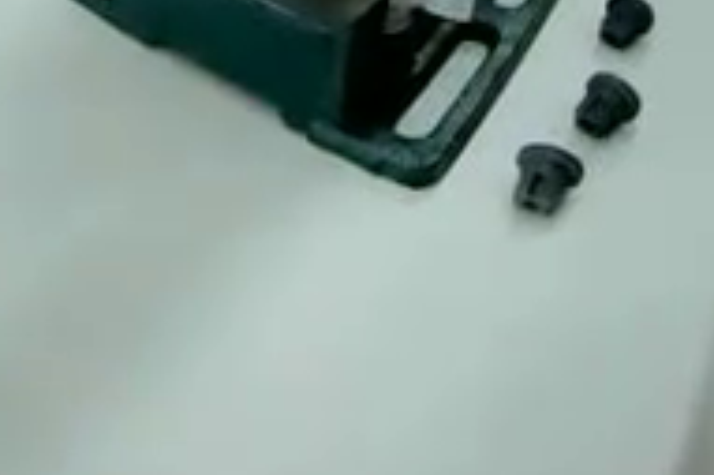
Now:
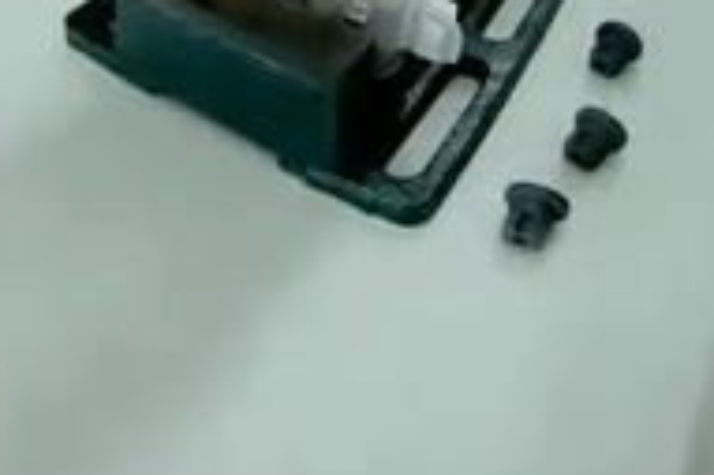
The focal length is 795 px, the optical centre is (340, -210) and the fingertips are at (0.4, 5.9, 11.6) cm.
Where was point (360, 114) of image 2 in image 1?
[369, 70]
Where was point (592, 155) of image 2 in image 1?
[604, 121]
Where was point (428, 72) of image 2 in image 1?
[439, 32]
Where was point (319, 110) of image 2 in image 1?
[329, 59]
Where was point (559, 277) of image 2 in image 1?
[569, 243]
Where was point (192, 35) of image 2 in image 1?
out of view
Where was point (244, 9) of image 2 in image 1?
out of view
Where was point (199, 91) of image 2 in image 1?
[203, 43]
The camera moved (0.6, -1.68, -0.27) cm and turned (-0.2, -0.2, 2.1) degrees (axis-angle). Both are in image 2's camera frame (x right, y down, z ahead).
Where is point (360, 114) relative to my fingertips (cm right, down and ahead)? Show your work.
In image 1: (369, 70)
Lens distortion: too large to triangulate
Depth: about 20.9 cm
Right of the camera: about 0.6 cm
Down from the camera: about 9.1 cm
From the fingertips = (right, down, depth) - fingertips = (0.6, 9.1, 20.9) - (0.4, 5.9, 11.6) = (0.2, 3.2, 9.3) cm
Would the fingertips close on that exact spot? no
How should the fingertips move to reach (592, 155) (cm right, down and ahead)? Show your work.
In image 1: (604, 121)
Lens distortion: too large to triangulate
Depth: about 21.6 cm
Right of the camera: about 7.7 cm
Down from the camera: about 11.2 cm
From the fingertips = (right, down, depth) - fingertips = (7.7, 11.2, 21.6) - (0.4, 5.9, 11.6) = (7.3, 5.3, 10.0) cm
Would the fingertips close on that exact spot? no
